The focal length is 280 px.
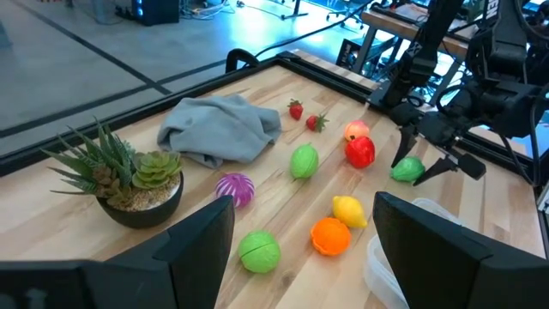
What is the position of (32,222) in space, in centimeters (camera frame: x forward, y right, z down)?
(34.1, -30.4, 8.1)

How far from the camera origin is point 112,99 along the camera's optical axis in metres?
1.997

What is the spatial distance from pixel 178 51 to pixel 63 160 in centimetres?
284.3

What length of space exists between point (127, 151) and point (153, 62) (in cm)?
254.9

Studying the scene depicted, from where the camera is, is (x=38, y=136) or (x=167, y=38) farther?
(x=167, y=38)

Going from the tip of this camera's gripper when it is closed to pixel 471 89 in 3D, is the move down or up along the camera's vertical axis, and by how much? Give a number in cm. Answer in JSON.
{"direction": "up", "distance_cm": 13.1}

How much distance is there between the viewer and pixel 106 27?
2939 millimetres

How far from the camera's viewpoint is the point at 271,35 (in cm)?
371.8

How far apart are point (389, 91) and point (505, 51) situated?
1.021 ft

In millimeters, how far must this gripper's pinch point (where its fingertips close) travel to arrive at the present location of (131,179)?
285

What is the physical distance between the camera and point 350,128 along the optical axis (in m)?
0.597

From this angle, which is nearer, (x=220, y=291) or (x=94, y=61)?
(x=220, y=291)

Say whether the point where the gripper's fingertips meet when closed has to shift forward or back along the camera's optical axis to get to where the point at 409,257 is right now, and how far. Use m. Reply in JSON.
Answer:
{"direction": "back", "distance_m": 0.029}

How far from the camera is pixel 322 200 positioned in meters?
0.464

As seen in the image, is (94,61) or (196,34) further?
(196,34)

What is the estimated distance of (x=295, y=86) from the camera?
777mm

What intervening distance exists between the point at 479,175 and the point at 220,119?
1.444 ft

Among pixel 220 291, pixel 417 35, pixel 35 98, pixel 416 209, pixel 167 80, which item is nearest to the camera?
pixel 416 209

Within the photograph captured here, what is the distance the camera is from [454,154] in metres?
0.480

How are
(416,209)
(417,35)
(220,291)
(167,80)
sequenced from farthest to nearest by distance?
(167,80)
(417,35)
(220,291)
(416,209)

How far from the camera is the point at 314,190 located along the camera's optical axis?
18.90 inches

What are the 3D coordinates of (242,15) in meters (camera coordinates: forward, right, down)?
(4.190, -0.532, -2.155)

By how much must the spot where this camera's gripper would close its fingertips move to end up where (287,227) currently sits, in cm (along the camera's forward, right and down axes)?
(30.2, 0.5, 8.4)

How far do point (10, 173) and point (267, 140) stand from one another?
38.1 centimetres

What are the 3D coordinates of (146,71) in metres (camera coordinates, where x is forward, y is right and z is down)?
(2.390, -1.134, -0.741)

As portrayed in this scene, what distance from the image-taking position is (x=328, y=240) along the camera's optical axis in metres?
0.371

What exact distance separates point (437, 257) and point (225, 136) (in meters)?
0.430
